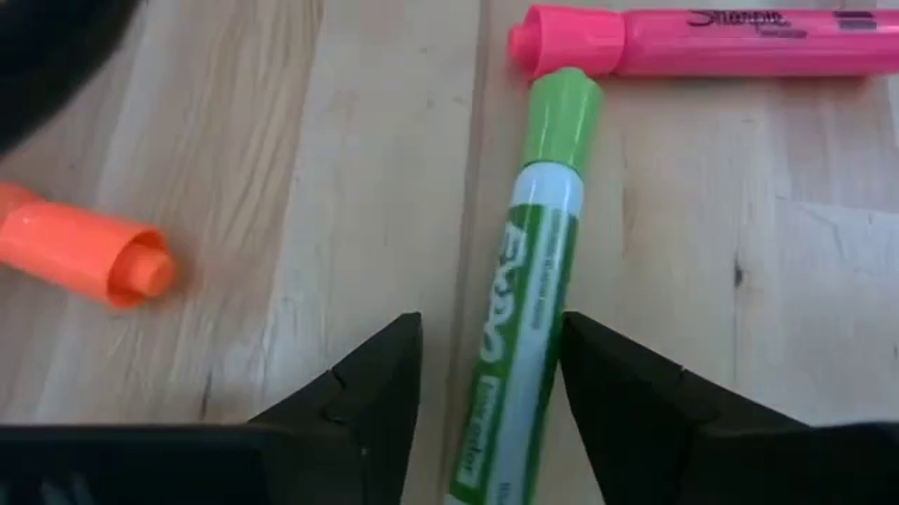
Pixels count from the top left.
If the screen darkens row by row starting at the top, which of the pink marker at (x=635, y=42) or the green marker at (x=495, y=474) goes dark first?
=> the pink marker
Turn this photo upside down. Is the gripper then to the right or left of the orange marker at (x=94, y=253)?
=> left
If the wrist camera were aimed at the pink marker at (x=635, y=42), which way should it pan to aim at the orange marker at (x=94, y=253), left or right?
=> left
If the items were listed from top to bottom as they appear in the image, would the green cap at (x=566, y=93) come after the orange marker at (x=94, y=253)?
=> no
